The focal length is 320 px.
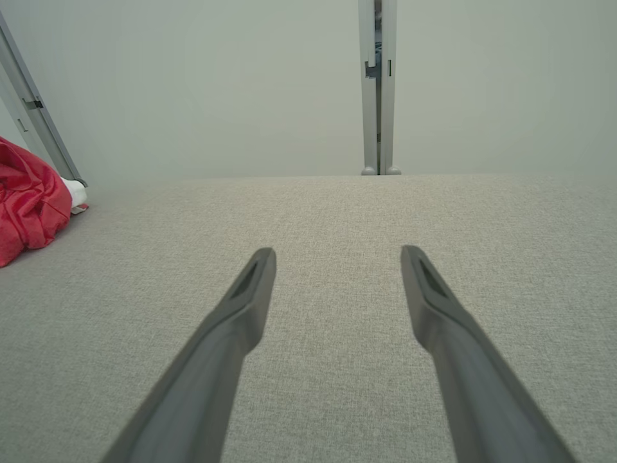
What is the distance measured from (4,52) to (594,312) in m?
1.354

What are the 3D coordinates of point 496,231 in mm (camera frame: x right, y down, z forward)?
(205, 0, 333)

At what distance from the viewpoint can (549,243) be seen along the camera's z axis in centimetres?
30.5

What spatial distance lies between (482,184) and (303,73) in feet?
1.803

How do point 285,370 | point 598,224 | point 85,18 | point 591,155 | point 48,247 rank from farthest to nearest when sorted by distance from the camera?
point 85,18 → point 591,155 → point 48,247 → point 598,224 → point 285,370

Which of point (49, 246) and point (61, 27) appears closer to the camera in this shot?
point (49, 246)

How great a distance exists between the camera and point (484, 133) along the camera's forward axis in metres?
0.765

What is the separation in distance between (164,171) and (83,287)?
77.5 centimetres

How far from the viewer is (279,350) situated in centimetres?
24.7

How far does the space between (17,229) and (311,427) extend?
0.434m

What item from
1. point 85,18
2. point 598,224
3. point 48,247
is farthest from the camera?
point 85,18

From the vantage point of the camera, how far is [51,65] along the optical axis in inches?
35.65

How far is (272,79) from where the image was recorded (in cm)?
81.3

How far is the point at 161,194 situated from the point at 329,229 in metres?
0.320

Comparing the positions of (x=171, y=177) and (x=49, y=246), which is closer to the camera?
(x=49, y=246)

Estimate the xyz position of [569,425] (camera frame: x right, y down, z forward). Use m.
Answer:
(0.160, 0.119, 0.179)

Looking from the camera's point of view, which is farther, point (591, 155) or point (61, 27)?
point (61, 27)

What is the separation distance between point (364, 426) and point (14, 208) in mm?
482

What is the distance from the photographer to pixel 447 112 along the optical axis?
76.3 centimetres

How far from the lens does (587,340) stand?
216 millimetres

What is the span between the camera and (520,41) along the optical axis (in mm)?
648

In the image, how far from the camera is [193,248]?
0.373 meters

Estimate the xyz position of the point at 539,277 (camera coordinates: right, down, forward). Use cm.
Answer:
(20.7, 4.1, 27.0)
